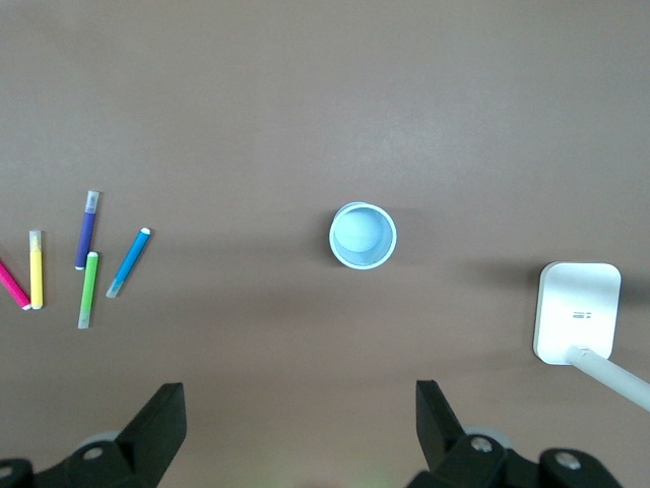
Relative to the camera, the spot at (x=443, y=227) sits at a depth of 62 centimeters.
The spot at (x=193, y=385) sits 68 centimeters from the camera.
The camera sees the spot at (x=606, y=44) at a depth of 58 centimeters.
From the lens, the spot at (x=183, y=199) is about 63 centimeters away.
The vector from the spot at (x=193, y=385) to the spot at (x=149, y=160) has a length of 39 centimeters.
